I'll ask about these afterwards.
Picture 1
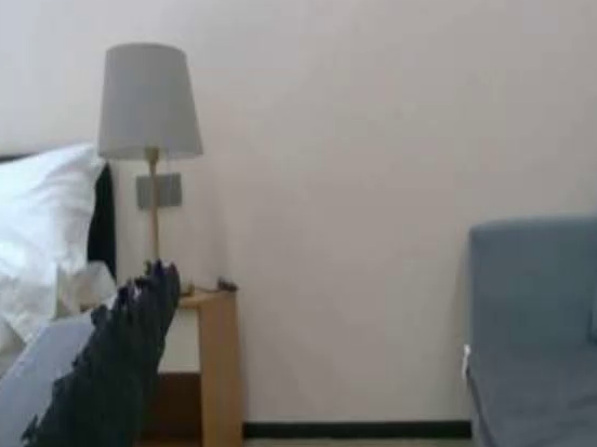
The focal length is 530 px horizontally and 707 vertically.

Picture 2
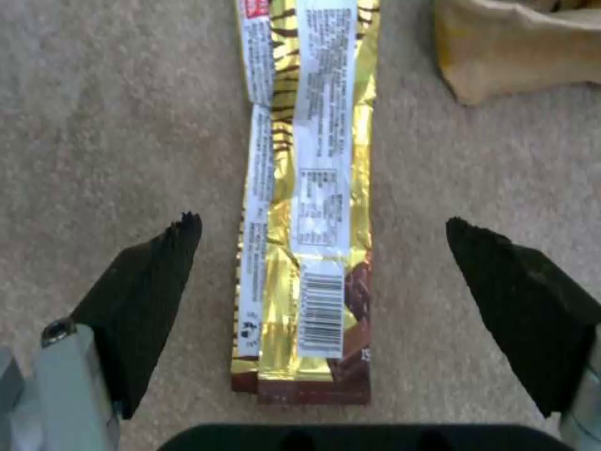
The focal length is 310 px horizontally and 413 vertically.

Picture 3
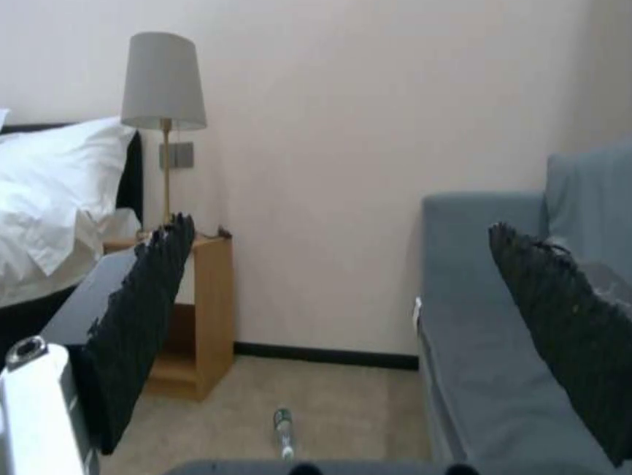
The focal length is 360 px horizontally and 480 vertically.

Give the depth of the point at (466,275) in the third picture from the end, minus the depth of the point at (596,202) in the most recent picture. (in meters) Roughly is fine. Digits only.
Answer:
0.8
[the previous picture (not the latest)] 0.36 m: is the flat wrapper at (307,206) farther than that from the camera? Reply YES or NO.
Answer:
NO
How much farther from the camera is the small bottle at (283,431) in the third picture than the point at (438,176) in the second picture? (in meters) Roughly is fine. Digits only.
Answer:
0.9
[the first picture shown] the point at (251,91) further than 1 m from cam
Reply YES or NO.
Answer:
YES
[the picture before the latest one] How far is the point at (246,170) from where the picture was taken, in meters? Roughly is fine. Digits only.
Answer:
0.2
